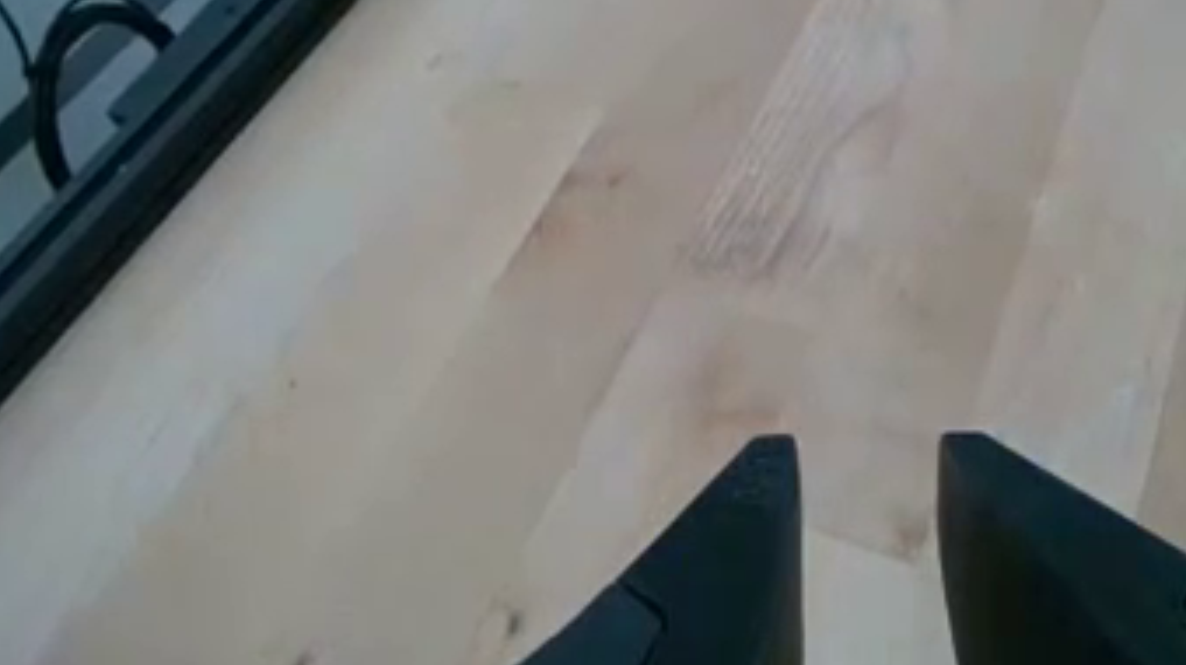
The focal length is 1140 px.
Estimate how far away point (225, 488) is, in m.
0.29
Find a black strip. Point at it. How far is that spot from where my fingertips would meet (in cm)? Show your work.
Where the fingertips would meet: at (859, 471), depth: about 11.0 cm
Black strip: at (274, 12), depth: about 38.0 cm
Forward = object depth - fingertip depth = 38.0 - 11.0 = 27.0 cm
Right of the fingertips: about -17.2 cm
Down from the fingertips: about -10.7 cm
Straight-line distance = sqrt(forward^2 + right^2 + down^2) = sqrt(27.0^2 + (-17.2)^2 + (-10.7)^2) = 33.8 cm
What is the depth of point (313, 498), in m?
0.29
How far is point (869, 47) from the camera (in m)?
0.38
